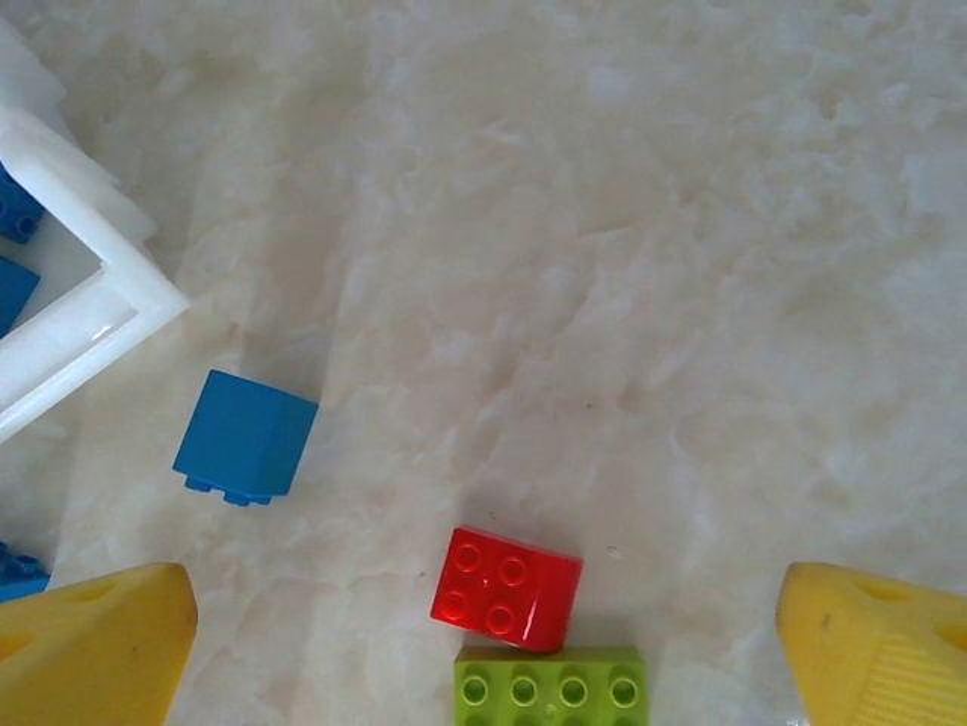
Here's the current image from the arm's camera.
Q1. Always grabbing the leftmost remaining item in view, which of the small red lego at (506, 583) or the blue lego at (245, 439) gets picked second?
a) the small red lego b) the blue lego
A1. a) the small red lego

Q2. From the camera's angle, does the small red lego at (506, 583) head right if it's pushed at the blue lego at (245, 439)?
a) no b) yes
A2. a) no

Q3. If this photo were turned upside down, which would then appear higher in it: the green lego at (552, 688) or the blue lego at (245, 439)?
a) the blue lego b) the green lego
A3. b) the green lego

